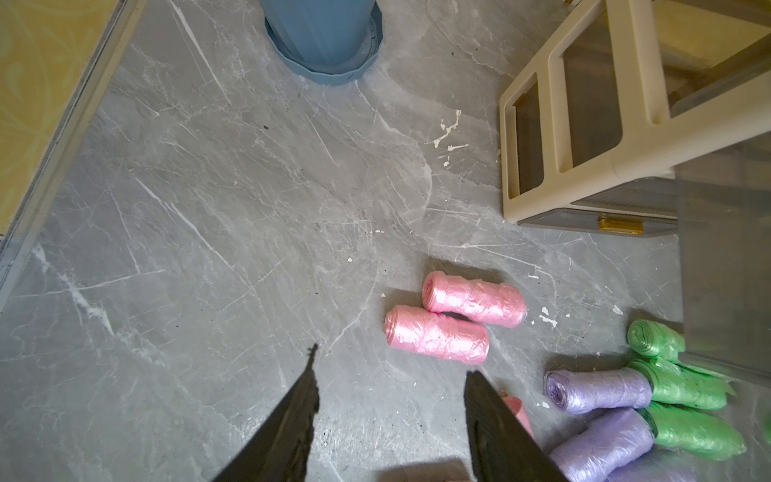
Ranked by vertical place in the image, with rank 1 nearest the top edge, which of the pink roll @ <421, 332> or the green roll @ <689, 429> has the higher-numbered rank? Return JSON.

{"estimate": "the green roll"}

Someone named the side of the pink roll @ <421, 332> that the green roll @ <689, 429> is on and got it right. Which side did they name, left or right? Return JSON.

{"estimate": "right"}

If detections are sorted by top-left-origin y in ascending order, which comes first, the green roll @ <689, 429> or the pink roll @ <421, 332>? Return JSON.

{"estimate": "the pink roll"}

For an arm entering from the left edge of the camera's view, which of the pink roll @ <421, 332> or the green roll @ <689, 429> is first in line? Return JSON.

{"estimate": "the pink roll"}

